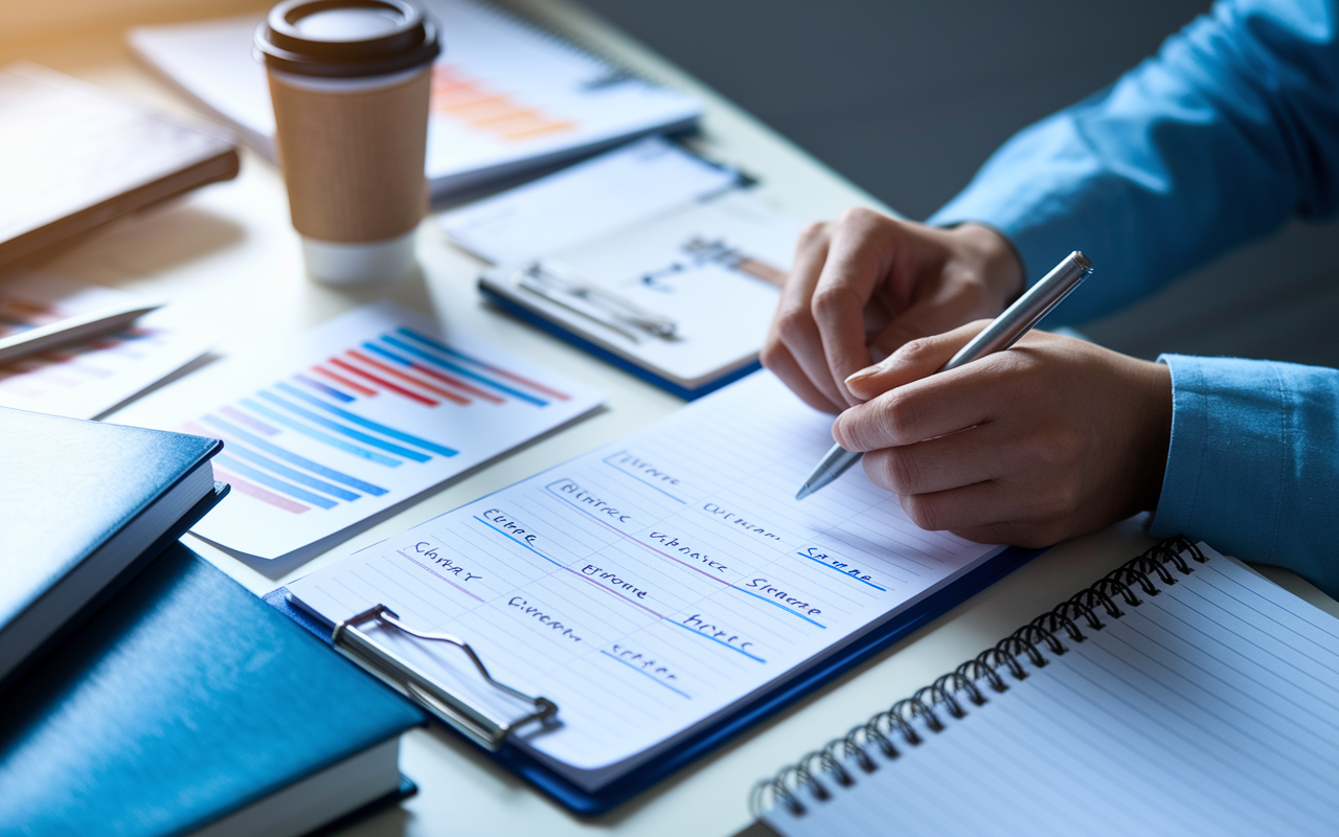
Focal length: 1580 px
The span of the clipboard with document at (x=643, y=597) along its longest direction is 270 millimeters.
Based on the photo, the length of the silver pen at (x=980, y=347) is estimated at 154 millimeters.
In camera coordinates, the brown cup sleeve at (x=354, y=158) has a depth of 787 millimeters.
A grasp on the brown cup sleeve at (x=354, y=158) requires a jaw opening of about 78 millimeters.
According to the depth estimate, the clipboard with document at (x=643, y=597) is 614 millimeters from the camera.
